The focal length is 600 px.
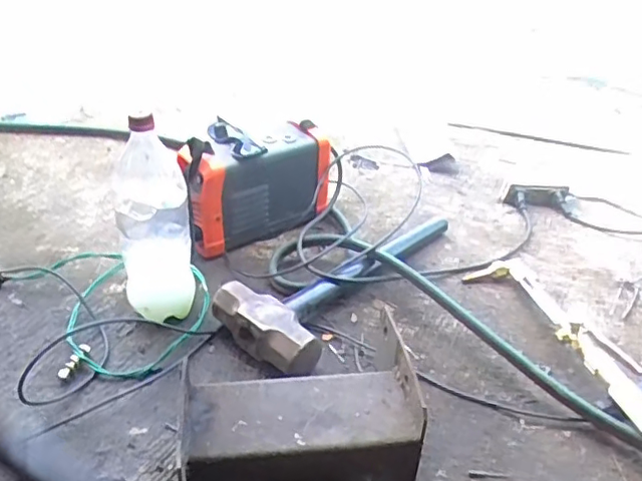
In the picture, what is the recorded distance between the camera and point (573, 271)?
942 millimetres

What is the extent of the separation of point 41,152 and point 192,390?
2.462 feet

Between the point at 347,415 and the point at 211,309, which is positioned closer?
the point at 347,415

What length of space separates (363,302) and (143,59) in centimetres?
92.2

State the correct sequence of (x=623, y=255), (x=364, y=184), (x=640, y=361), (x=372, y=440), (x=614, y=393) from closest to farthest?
1. (x=372, y=440)
2. (x=614, y=393)
3. (x=640, y=361)
4. (x=623, y=255)
5. (x=364, y=184)

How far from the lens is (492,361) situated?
2.593ft

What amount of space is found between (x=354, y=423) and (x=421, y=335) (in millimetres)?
263

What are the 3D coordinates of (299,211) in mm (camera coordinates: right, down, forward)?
(-36, -48, 1000)

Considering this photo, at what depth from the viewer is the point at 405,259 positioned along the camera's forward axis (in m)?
0.935

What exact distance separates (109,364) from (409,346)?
0.396 meters

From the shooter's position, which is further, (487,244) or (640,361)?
(487,244)

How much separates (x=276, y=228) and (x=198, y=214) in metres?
0.145

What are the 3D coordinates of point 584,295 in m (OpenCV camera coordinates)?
(0.396, 0.082, 0.899)

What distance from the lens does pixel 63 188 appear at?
1.074m

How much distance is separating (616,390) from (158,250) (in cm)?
58.4

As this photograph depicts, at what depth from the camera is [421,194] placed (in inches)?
44.63

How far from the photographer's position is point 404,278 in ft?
2.914

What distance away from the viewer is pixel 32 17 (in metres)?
1.459

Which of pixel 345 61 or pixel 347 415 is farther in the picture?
pixel 345 61

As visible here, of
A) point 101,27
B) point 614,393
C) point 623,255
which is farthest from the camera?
point 101,27

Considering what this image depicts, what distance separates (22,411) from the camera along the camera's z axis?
27.43 inches

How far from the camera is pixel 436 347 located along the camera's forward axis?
815 mm

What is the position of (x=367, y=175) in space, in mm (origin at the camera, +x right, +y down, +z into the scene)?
(93, -130, 1196)
